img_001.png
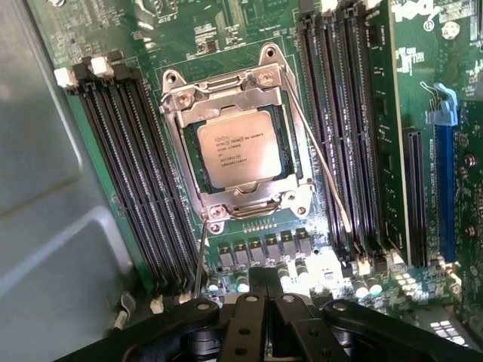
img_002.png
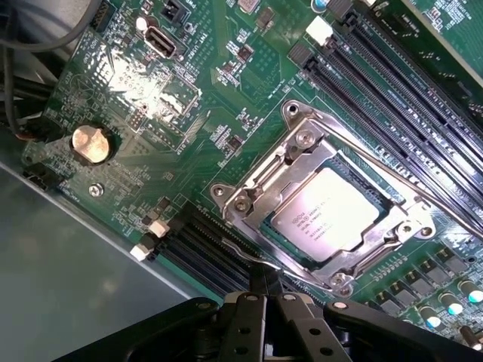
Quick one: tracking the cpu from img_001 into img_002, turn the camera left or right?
Right

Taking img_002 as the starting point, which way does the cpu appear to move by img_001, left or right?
Left

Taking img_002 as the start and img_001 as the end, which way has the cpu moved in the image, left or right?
Left

